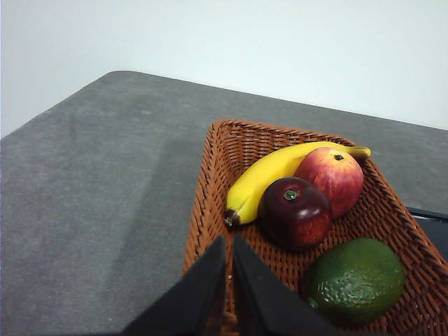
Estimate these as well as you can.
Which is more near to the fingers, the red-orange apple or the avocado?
avocado
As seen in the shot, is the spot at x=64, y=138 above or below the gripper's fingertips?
above
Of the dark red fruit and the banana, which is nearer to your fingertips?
dark red fruit
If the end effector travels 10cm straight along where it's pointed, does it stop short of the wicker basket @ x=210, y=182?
yes
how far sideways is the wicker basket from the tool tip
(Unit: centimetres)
left by 1.8
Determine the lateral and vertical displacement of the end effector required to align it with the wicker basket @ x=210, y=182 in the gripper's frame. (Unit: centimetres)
left by 1.8 and down by 3.9
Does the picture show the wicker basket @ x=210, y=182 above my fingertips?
yes
